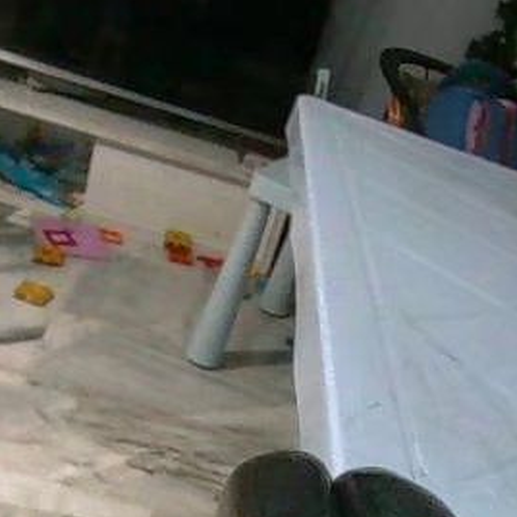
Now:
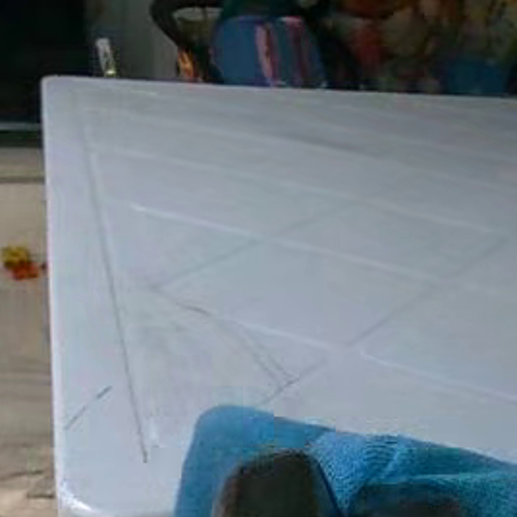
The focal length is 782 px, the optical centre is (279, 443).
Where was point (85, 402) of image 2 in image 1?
[358, 408]
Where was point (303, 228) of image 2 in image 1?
out of view
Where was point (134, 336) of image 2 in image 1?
[396, 362]
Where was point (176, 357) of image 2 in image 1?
[435, 394]
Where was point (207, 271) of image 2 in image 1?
[456, 322]
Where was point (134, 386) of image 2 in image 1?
[399, 408]
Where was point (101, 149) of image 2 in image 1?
[354, 177]
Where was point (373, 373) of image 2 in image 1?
out of view
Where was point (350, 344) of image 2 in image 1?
out of view
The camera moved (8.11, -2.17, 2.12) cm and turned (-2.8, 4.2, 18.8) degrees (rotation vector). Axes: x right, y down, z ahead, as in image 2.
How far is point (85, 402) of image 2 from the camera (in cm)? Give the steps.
In image 1: (358, 408)
Lens distortion: small
Without the rotation = (358, 408) rotated by (2.8, -4.2, -18.8) degrees = (280, 356)
Parallax in x = 280 - 85 = 195 px
Pixels from centre = 280 - 279 = 1 px
Depth = (focal length * move right - pixels from centre * move ahead) / parallax = (782 * 8.11 - 1 * 2.12) / 195 = (6342.02 - 2.12) / 195 = 6339.9 / 195 = 32.5 cm
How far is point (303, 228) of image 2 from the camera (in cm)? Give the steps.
In image 1: out of view, so can't triangulate
Estimated depth: about 52.1 cm
